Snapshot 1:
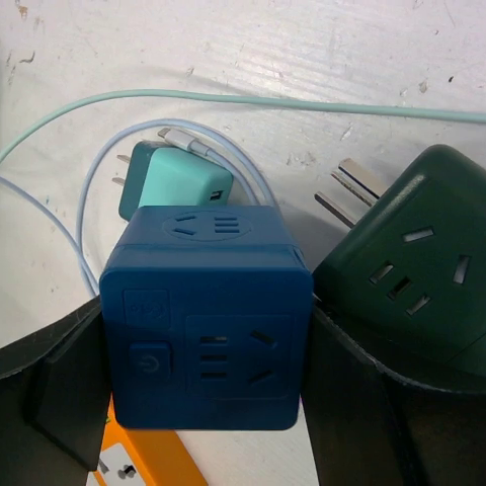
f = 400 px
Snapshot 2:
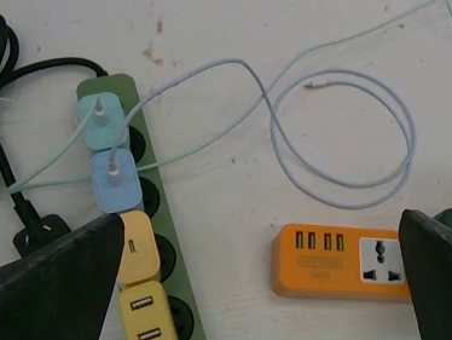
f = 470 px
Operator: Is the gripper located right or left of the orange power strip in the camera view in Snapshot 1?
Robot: right
